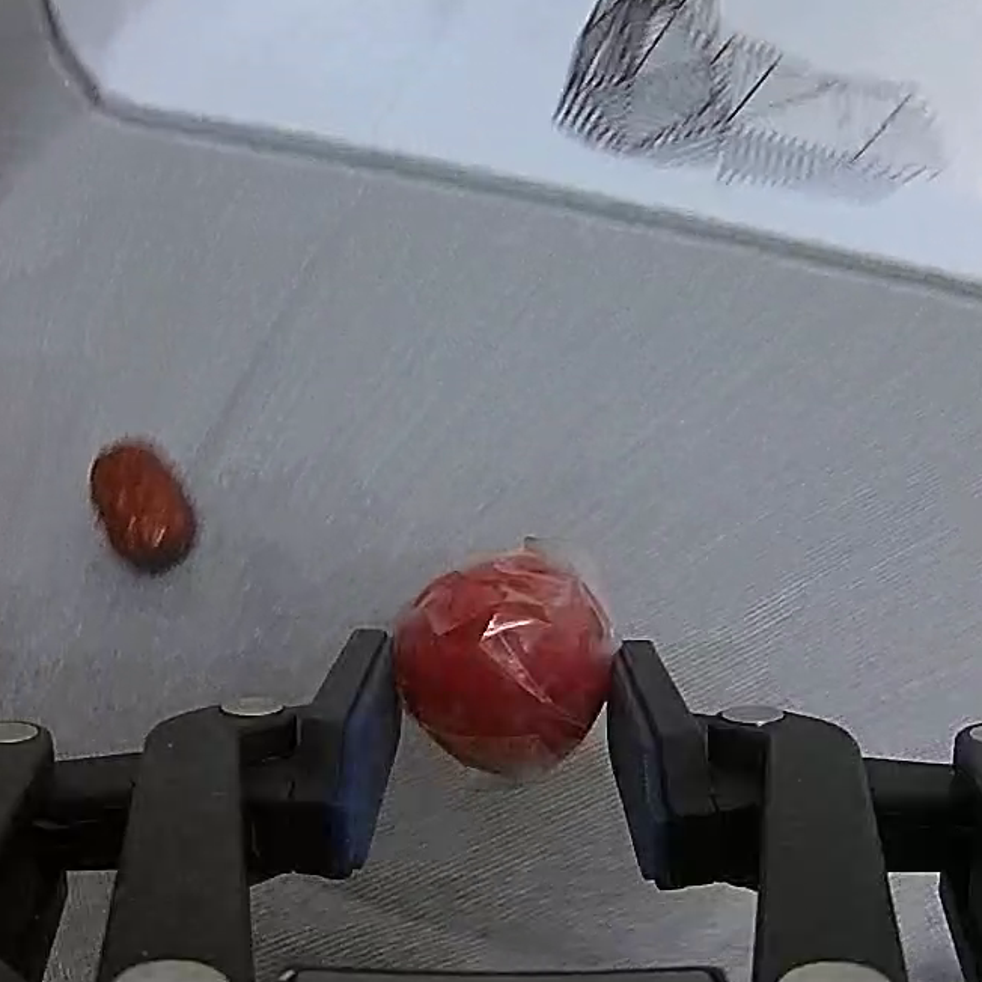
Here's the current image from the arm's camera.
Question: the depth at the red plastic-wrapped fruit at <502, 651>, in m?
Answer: The depth of the red plastic-wrapped fruit at <502, 651> is 0.132 metres.

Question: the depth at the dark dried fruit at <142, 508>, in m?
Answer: The depth of the dark dried fruit at <142, 508> is 0.241 metres.

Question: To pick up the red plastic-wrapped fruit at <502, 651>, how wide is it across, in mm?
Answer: The red plastic-wrapped fruit at <502, 651> measures 27 millimetres across.

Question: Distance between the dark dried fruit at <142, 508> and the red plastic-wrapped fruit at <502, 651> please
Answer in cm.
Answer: In the real scene, the dark dried fruit at <142, 508> and the red plastic-wrapped fruit at <502, 651> are separated by 13.6 centimetres, point to point.

